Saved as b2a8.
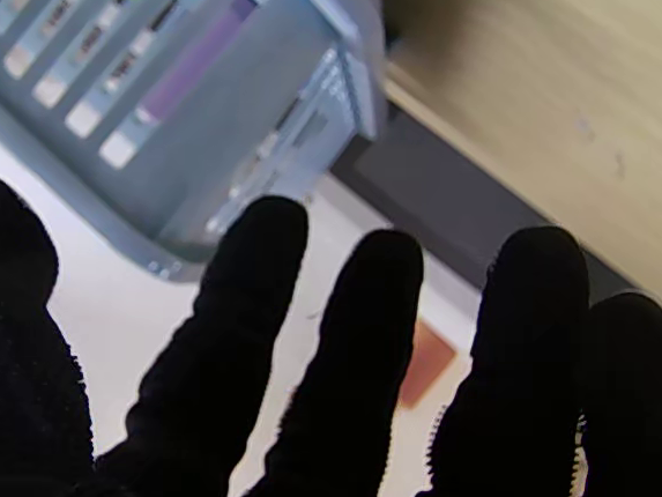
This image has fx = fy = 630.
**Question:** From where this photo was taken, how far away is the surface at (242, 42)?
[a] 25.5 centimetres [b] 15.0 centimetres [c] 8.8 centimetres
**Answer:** [a] 25.5 centimetres

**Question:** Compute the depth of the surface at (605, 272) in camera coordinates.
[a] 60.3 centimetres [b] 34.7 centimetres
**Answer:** [a] 60.3 centimetres

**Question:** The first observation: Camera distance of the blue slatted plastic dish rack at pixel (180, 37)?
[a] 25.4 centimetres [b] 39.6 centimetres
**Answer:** [a] 25.4 centimetres

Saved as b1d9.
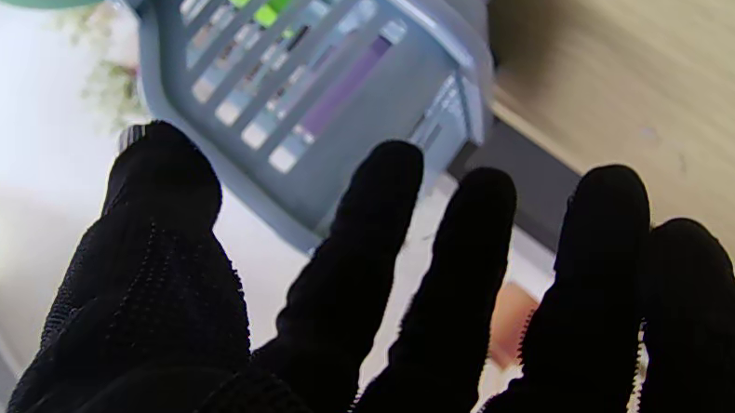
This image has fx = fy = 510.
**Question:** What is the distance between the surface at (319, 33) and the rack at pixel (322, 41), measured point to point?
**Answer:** 0.4 centimetres

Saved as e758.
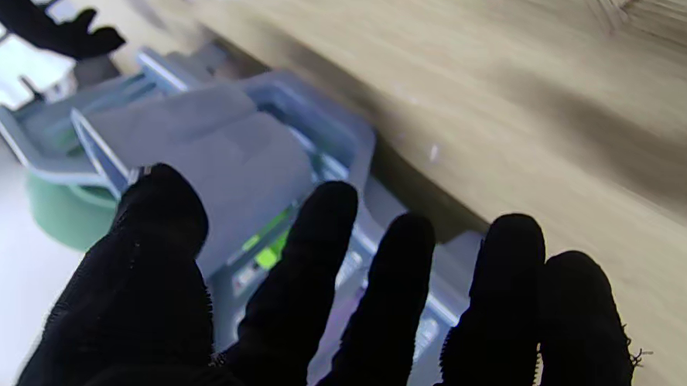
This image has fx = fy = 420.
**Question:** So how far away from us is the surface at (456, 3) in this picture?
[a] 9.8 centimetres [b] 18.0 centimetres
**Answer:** [b] 18.0 centimetres

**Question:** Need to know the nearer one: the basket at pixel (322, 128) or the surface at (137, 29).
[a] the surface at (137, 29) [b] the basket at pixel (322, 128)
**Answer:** [b] the basket at pixel (322, 128)

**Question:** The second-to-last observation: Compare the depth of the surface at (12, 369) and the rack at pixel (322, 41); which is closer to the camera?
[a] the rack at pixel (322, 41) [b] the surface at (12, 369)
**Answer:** [a] the rack at pixel (322, 41)

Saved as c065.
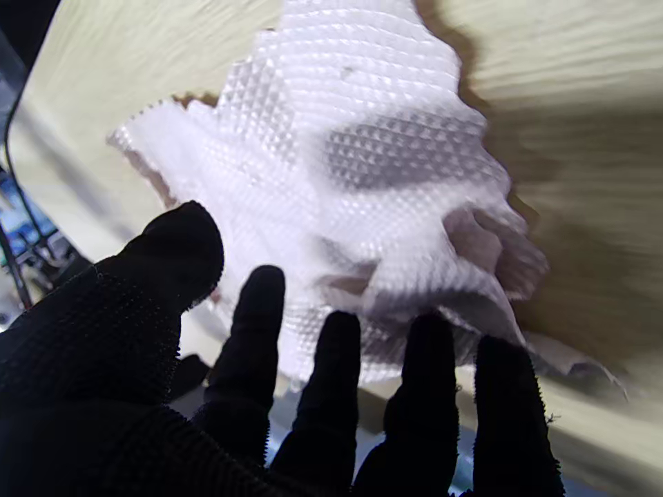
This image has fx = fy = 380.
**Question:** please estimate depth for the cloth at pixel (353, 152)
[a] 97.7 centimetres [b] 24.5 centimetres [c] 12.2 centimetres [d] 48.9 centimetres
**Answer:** [c] 12.2 centimetres

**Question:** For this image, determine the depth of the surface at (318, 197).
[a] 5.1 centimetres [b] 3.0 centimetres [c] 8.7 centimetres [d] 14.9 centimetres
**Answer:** [d] 14.9 centimetres

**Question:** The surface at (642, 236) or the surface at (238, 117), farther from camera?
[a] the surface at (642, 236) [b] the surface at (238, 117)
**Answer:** [b] the surface at (238, 117)

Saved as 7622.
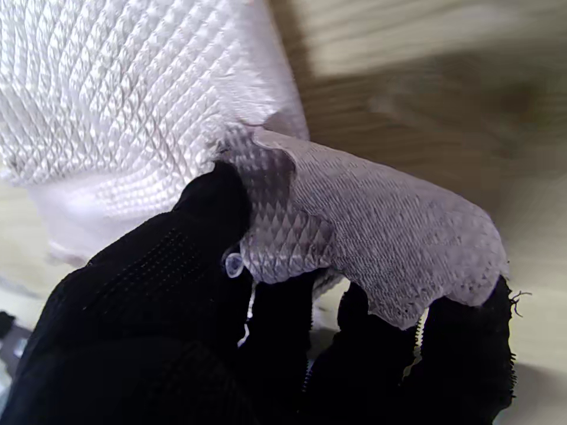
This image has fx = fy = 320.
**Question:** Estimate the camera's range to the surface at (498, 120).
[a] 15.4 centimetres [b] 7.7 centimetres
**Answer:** [b] 7.7 centimetres

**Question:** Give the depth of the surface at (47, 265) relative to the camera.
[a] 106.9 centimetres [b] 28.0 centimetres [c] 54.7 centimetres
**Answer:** [b] 28.0 centimetres

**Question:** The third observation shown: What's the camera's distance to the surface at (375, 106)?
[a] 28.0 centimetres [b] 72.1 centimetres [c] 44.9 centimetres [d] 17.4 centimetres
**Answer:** [a] 28.0 centimetres

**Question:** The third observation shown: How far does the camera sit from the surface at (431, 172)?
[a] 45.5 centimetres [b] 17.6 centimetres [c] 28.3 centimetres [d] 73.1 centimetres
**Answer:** [c] 28.3 centimetres

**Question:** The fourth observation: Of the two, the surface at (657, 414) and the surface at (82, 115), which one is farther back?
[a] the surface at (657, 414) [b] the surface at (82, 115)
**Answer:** [b] the surface at (82, 115)

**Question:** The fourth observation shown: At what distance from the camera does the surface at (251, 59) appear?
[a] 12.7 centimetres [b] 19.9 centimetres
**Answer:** [a] 12.7 centimetres

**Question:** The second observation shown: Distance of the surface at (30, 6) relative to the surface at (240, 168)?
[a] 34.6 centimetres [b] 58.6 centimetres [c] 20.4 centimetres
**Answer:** [c] 20.4 centimetres

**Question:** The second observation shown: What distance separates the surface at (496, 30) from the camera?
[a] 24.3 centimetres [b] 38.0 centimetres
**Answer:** [b] 38.0 centimetres

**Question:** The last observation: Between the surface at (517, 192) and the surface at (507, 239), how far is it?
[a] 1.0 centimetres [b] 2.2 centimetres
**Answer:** [b] 2.2 centimetres

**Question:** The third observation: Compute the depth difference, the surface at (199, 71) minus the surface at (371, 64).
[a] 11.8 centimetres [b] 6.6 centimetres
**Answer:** [a] 11.8 centimetres

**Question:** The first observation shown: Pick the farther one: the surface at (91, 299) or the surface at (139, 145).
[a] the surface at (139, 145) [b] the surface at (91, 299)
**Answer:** [b] the surface at (91, 299)

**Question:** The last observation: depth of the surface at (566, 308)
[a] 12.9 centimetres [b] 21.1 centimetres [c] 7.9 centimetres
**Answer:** [a] 12.9 centimetres

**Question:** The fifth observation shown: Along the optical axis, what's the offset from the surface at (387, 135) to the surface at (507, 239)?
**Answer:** 2.0 centimetres

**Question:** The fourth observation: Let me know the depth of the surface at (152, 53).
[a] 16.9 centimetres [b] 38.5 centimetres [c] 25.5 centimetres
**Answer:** [a] 16.9 centimetres

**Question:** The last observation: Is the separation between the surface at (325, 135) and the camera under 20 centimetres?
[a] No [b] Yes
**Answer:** [b] Yes

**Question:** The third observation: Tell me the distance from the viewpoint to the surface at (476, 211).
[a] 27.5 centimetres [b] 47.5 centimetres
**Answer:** [a] 27.5 centimetres

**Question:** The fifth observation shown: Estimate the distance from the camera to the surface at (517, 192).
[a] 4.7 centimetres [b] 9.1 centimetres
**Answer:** [b] 9.1 centimetres

